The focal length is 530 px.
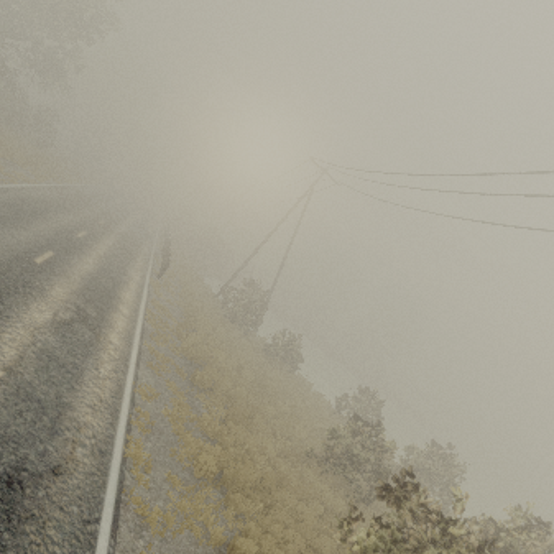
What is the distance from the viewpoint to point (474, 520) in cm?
947

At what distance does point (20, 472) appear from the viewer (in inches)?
278

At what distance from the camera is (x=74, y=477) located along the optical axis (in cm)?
785

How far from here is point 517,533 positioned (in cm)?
1230

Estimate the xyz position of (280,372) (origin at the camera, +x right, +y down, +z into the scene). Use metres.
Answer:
(0.16, 4.67, 26.80)

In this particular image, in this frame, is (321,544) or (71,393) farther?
(321,544)

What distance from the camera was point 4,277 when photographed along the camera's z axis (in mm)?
12446

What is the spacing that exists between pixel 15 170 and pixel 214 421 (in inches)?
832

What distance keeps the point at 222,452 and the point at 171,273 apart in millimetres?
20181

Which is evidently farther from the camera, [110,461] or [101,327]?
[101,327]

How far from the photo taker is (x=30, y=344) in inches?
408

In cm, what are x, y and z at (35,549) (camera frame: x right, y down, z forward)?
(-272, 304, 617)

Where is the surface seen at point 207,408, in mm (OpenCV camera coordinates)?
(-1984, 3706, 15419)

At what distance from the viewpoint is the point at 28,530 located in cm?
634

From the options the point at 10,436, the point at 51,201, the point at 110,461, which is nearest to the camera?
the point at 10,436

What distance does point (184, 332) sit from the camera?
21.0 m

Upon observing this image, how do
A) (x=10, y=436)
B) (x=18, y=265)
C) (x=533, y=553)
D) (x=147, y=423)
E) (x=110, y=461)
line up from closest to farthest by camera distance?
(x=10, y=436) < (x=110, y=461) < (x=147, y=423) < (x=533, y=553) < (x=18, y=265)

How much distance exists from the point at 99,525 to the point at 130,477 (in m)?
1.85

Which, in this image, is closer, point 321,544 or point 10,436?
point 10,436
